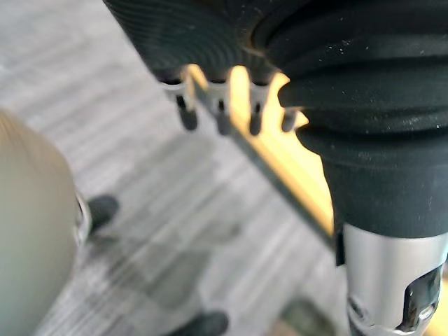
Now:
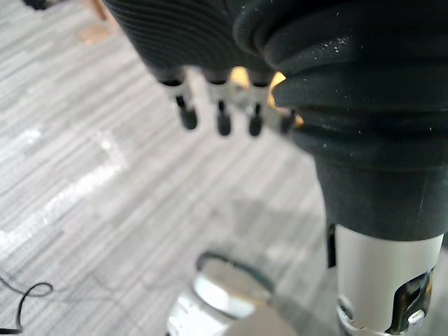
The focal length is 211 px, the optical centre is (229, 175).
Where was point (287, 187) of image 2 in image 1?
[179, 151]
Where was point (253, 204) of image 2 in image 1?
[138, 163]
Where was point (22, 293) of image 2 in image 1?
out of view
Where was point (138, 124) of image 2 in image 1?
[8, 36]
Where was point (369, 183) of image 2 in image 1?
on the gripper
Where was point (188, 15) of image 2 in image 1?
on the gripper
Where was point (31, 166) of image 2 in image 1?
out of view
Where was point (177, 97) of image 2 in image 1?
on the gripper
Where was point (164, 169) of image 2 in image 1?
[34, 103]
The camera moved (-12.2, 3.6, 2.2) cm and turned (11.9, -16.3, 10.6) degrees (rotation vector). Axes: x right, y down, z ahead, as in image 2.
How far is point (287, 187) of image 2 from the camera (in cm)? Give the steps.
In image 1: (179, 151)
Lens distortion: small
With the camera's turn undone = (179, 151) rotated by (-11.9, 16.3, -10.6) degrees = (240, 199)
Parallax in x = 240 - 287 = -47 px
Pixels from centre = 240 - 229 = 11 px
Depth = (focal length * move right - pixels from centre * move ahead) / parallax = (211 * (-12.2) - 11 * 2.2) / (-47) = (-2574.2 - 24.2) / (-47) = -2598.4 / (-47) = 55.3 cm
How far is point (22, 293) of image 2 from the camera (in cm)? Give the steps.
In image 1: out of view, so can't triangulate
Estimated depth ≈ 45.1 cm
